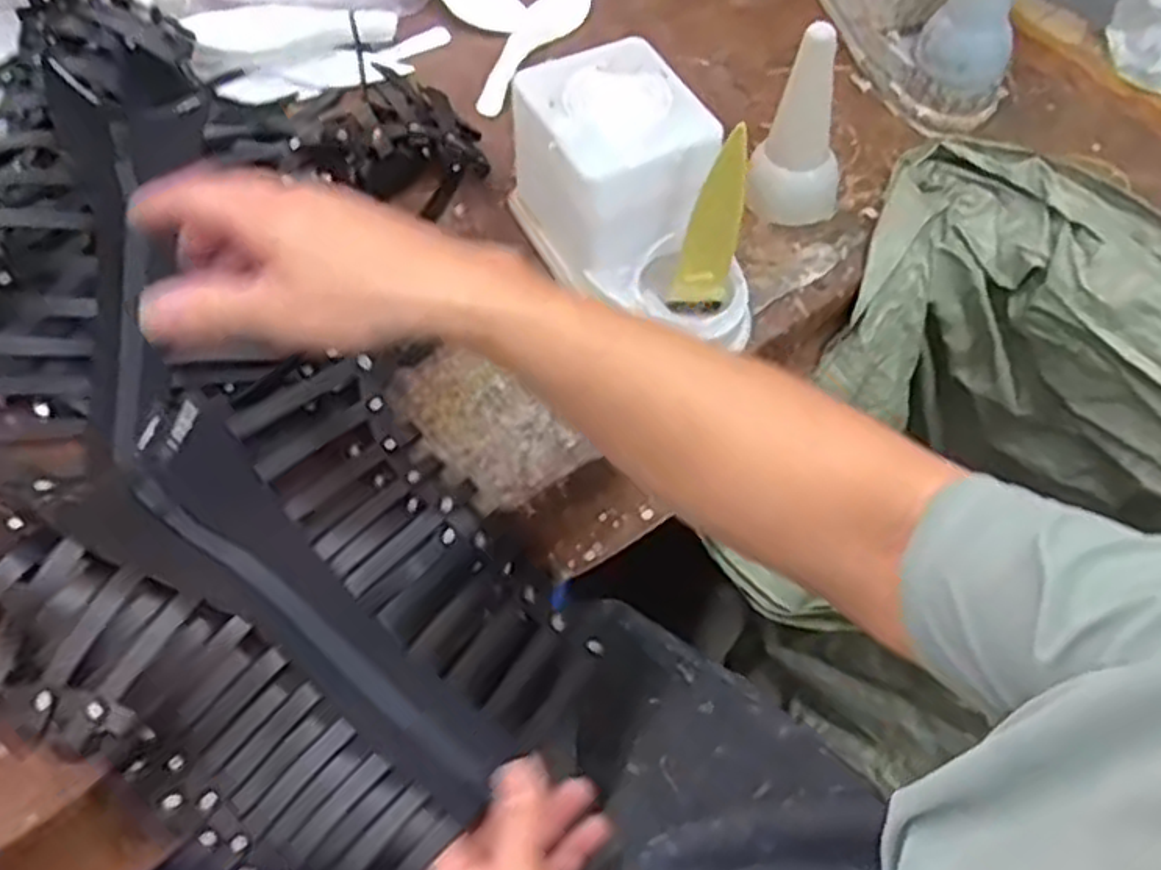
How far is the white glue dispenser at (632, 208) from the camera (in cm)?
61.2
